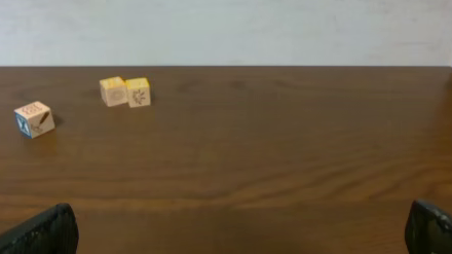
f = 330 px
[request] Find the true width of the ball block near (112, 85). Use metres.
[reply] 0.035 m
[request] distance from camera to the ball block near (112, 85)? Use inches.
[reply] 18.1 in
